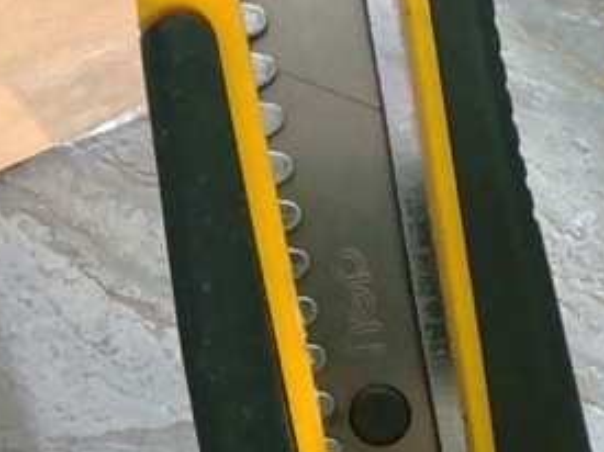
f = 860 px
Next: the surface at <128, 58> or the surface at <526, 220>, which is closer to the camera? Tell me briefly.
The surface at <526, 220> is closer to the camera.
From this vantage point, how far off is the yellow-and-black utility knife seen at <359, 244>? Tell me briefly.
Somewhere near 8.2 centimetres.
What is the depth value of the surface at <558, 380>? Tell me briefly.
I'd say 6.9 centimetres.
Please give distance of the yellow-and-black utility knife seen at <359, 244> from the surface at <297, 270>. Tell me briefly.
It's about 0.6 centimetres.
How far is the surface at <27, 53> from me, looking through this camera? Tell me briefly.
18.8 centimetres or so.
What is the true 3D distance from the surface at <27, 53> to the surface at <420, 356>? Tell me briefly.
Roughly 13.4 centimetres.
How far away does the surface at <198, 365> sit from the point where this was shot? Tell me briefly.
7.3 centimetres, roughly.
Calculate the distance from the surface at <526, 220> to the surface at <198, 365>. Tell me briefly.
Approximately 3.0 centimetres.
